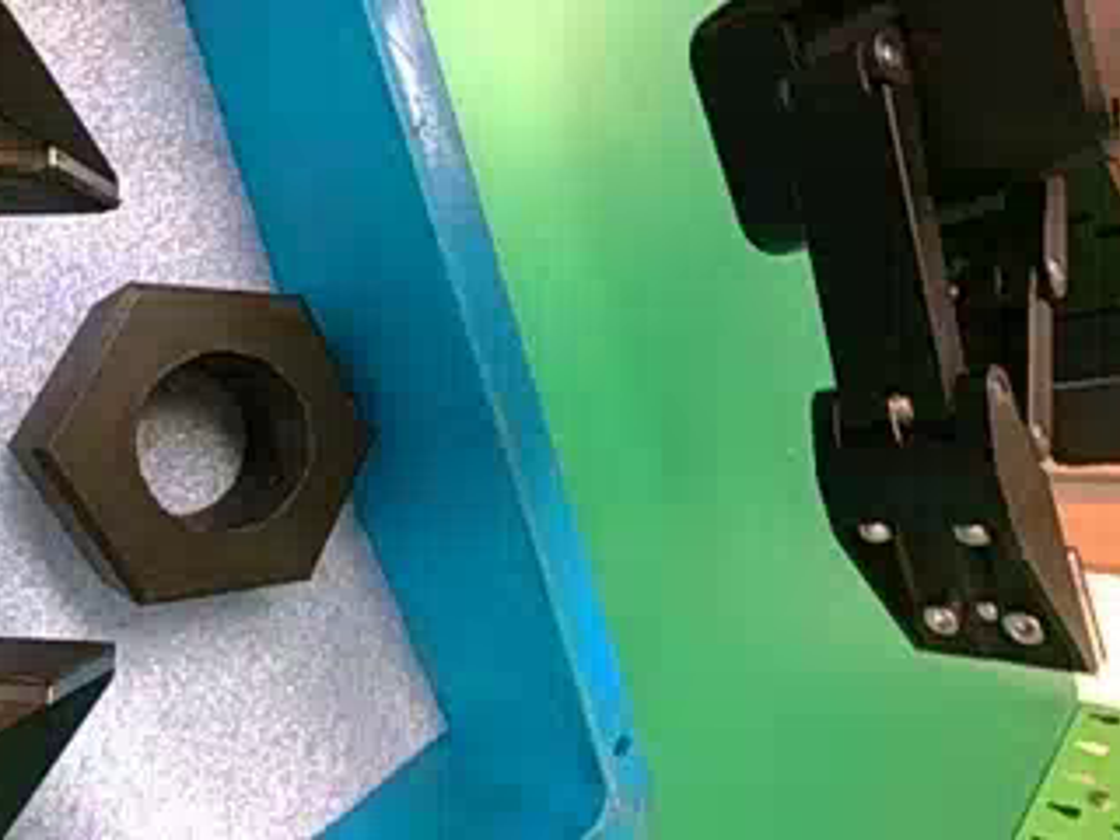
measured distance the blue bin at x=505, y=435 to the nut at x=222, y=323: 9 centimeters.
range to the nut: 23 centimeters.
the blue bin observed depth: 22 centimeters.
the nut width: 9 centimeters.
